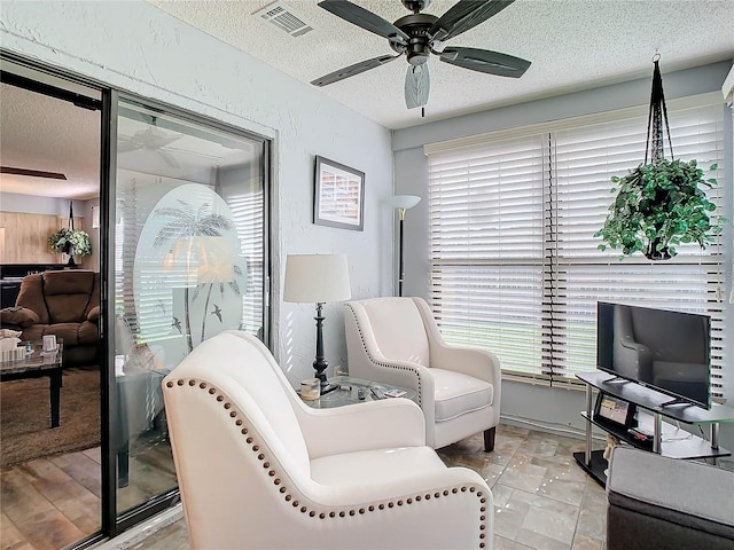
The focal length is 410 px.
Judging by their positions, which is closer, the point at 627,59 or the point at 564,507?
the point at 564,507

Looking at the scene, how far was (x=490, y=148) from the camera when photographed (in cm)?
335

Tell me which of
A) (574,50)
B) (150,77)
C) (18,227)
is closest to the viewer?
(150,77)

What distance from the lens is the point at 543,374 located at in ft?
10.2

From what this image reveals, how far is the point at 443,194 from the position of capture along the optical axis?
11.8 ft

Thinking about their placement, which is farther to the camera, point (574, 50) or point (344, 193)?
point (344, 193)

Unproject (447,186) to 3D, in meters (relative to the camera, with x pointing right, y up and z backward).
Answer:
(0.71, 0.78, -3.58)

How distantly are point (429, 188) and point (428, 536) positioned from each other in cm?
301

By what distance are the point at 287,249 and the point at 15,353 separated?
200 cm

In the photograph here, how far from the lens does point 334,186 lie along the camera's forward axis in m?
3.15

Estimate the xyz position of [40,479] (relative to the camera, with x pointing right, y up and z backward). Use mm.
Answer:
(-1866, -1171, -2326)

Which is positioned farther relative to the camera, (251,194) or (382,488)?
(251,194)

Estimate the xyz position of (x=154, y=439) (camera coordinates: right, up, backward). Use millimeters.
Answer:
(-1087, -841, -2078)

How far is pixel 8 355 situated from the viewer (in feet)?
8.96

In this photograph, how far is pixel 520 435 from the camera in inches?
119

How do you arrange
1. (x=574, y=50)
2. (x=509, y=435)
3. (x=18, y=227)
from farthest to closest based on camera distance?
1. (x=18, y=227)
2. (x=509, y=435)
3. (x=574, y=50)

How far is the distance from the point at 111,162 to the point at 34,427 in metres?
2.39

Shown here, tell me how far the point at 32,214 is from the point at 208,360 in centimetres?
489

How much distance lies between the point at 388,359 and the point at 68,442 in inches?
89.4

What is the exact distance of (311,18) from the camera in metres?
2.07

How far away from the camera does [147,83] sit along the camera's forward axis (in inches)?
76.2

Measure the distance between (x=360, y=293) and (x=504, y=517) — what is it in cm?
195

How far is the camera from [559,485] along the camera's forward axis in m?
2.32
